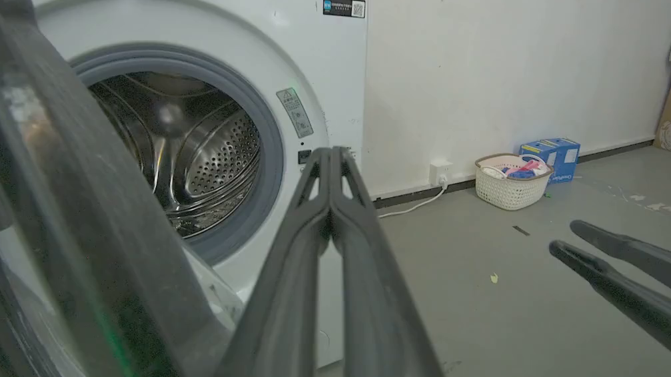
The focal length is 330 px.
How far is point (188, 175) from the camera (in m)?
0.807
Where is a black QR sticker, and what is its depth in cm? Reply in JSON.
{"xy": [344, 6], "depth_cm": 44.9}
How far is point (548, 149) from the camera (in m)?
1.428
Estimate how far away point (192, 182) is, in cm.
81.5
